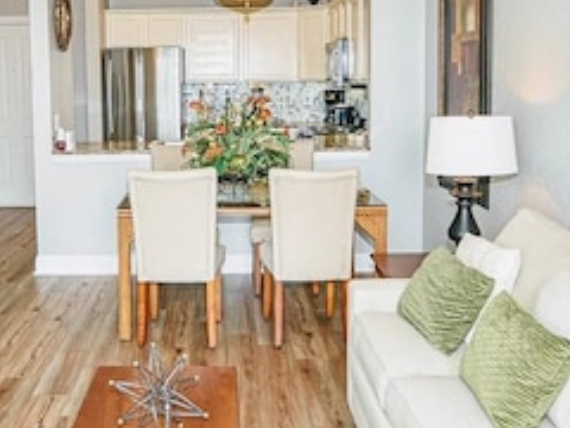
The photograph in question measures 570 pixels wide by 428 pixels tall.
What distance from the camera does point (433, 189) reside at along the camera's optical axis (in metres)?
5.62

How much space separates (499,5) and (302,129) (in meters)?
4.68

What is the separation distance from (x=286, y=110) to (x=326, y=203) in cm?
487

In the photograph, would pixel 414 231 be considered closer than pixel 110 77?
Yes

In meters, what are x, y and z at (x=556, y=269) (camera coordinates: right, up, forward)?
(0.89, -0.18, 2.80)

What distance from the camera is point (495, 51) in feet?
13.9

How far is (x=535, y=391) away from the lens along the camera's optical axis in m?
2.28

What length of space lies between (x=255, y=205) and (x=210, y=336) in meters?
0.81

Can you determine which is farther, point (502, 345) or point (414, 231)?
point (414, 231)

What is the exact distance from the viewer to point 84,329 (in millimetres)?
4943

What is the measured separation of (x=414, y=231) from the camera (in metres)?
6.16

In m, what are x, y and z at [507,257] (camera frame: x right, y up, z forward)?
(0.79, -0.15, 3.04)

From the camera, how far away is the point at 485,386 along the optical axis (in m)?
2.45

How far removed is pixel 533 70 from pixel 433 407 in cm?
187

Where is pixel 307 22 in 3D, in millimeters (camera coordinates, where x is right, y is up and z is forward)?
(231, 1964, 8588)

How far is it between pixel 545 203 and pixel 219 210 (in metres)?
1.88

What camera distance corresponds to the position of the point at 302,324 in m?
5.02

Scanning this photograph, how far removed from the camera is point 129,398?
2.71 meters

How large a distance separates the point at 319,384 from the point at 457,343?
48.8 inches

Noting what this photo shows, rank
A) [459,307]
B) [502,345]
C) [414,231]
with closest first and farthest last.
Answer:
[502,345]
[459,307]
[414,231]

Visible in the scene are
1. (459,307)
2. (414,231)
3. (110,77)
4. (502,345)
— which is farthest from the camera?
(110,77)

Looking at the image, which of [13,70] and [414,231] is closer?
[414,231]

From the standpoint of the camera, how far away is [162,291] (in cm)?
578
